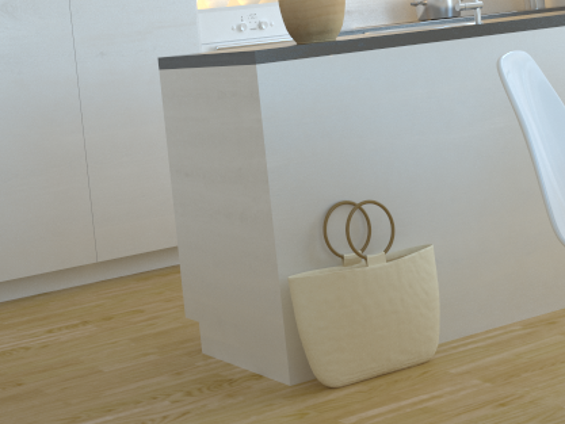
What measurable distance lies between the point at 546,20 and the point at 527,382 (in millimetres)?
1246

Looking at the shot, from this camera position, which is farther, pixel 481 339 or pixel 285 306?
pixel 481 339

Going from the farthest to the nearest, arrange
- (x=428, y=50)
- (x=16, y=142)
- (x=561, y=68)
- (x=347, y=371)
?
1. (x=16, y=142)
2. (x=561, y=68)
3. (x=428, y=50)
4. (x=347, y=371)

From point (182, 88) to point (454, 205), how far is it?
91 centimetres

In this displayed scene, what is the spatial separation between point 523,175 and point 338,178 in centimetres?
72

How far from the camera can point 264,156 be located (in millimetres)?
3389

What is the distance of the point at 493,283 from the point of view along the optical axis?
12.7 feet

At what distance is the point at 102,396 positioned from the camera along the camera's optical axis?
355cm

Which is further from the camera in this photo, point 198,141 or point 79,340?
point 79,340

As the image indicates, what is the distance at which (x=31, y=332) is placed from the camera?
4.40 m

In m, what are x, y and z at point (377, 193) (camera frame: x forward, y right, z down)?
(3.61, 0.28, -0.06)

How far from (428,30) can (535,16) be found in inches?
20.4

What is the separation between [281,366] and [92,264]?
1.87 m

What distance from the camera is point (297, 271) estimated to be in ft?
11.4

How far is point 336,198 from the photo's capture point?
353cm

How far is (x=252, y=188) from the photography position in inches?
137

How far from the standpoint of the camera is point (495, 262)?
12.7ft

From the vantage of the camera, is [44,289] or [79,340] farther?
[44,289]

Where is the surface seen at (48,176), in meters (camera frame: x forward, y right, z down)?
(4.94, -0.97, -0.14)

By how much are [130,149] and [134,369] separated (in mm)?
1544

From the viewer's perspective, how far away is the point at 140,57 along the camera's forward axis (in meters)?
5.12

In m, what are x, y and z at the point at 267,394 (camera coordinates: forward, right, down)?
(3.42, -0.04, 0.50)

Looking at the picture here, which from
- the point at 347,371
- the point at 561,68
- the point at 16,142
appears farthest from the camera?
the point at 16,142
